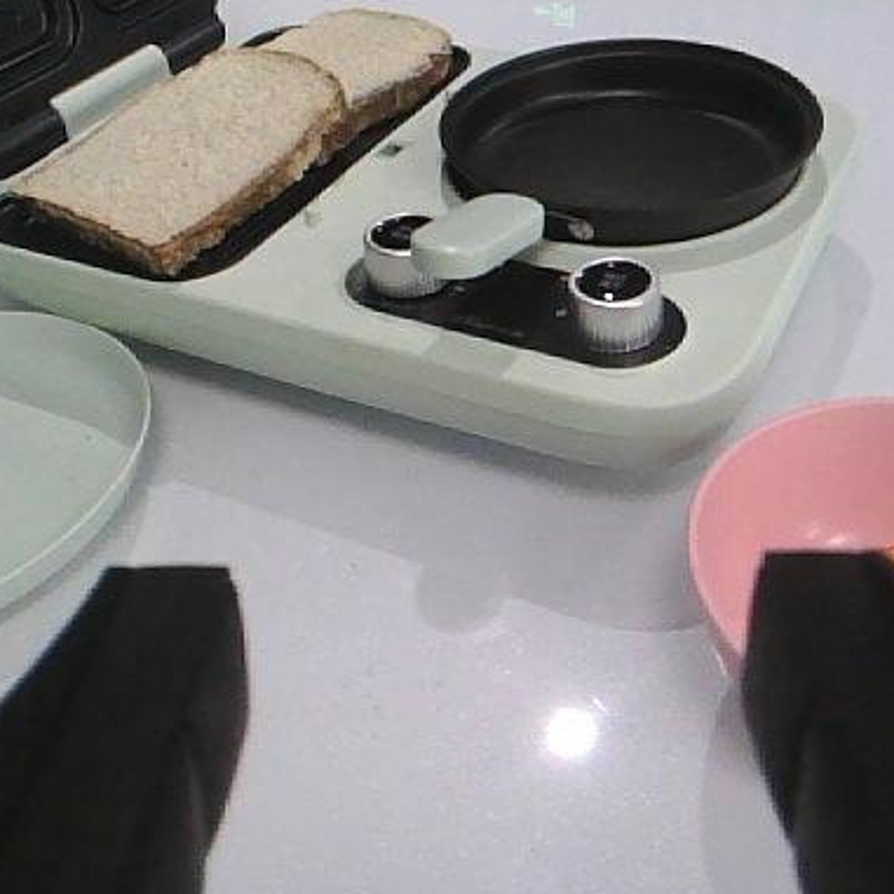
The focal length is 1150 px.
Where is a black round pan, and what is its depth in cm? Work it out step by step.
Position in the image: (648, 141)
Endpoints: (442, 141), (817, 141)
Size in the image = 817 - 442 = 375 px
Physical size ≈ 15.7 cm
Distance from the camera = focal length * physical size / size in the image = 1150 * 15.7 / 375 = 48.1 cm
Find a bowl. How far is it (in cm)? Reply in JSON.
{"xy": [874, 472], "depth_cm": 37.0}
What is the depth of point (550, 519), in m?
0.420
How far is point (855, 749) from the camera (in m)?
0.081
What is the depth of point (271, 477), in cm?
44.7
